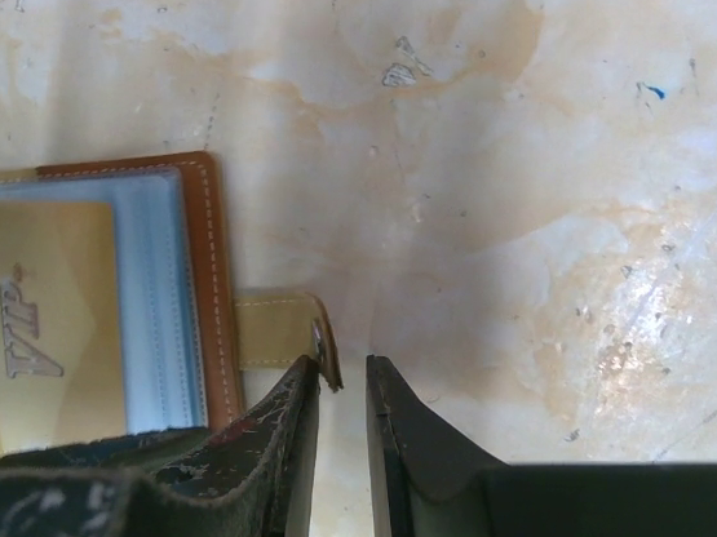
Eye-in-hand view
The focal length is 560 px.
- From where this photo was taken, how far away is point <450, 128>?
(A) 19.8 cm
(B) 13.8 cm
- (B) 13.8 cm
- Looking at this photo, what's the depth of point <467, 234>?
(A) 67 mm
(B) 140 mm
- (B) 140 mm
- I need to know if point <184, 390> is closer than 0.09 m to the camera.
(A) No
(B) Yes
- (A) No
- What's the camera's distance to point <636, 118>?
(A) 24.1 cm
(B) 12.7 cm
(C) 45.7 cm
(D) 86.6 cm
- (B) 12.7 cm
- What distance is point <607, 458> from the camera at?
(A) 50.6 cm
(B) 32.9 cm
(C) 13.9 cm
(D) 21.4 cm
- (C) 13.9 cm
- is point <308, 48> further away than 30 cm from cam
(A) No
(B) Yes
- (A) No
